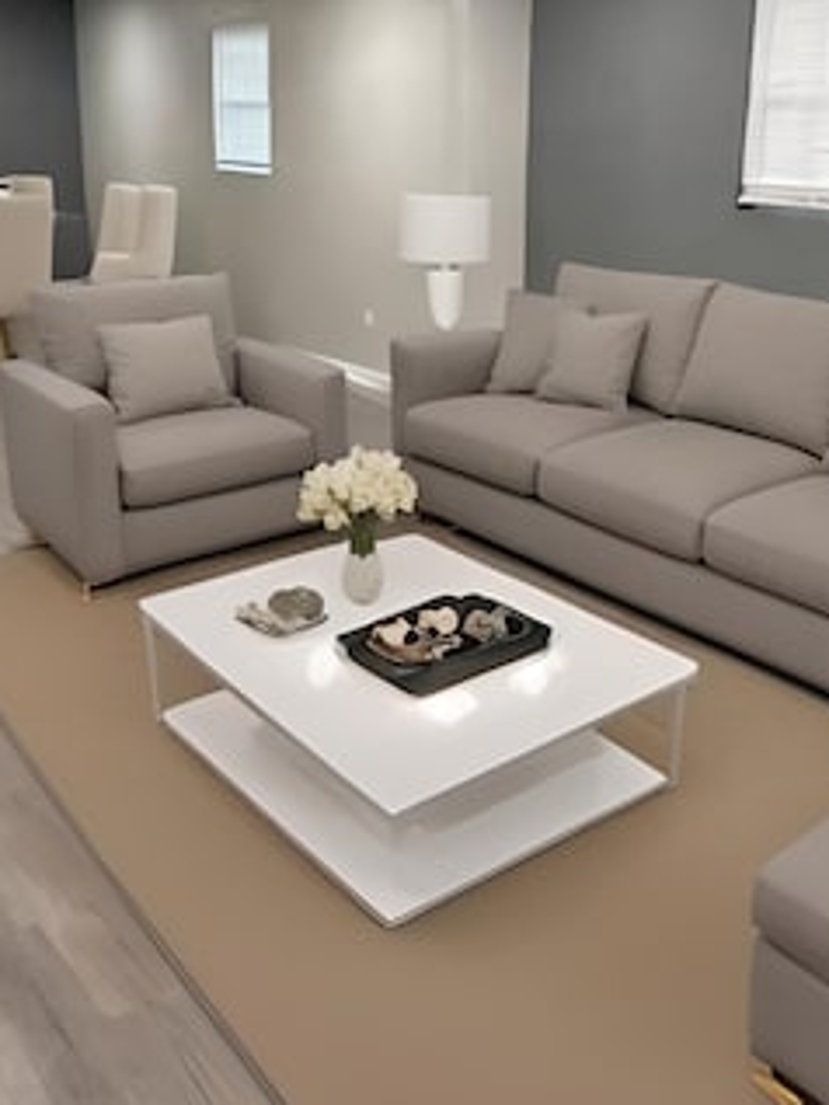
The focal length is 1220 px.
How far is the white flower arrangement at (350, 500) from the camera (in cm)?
285.2
